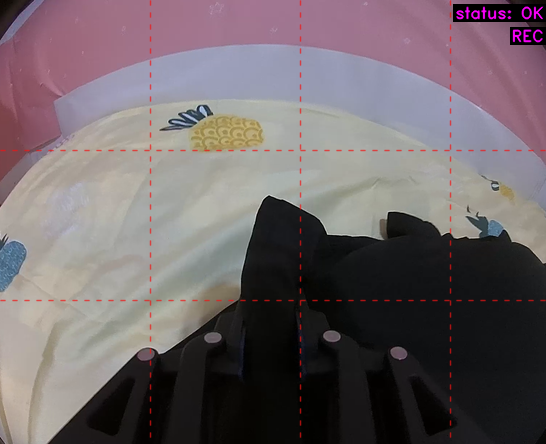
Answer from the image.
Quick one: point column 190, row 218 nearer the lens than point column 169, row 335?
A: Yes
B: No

B

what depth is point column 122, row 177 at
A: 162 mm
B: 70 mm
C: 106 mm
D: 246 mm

D

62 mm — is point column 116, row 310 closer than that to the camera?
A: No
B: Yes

A

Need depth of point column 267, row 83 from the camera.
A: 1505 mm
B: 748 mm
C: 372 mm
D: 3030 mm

C

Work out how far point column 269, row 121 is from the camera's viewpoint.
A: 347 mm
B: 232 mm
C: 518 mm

A

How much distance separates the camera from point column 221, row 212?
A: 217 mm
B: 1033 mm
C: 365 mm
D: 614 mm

A

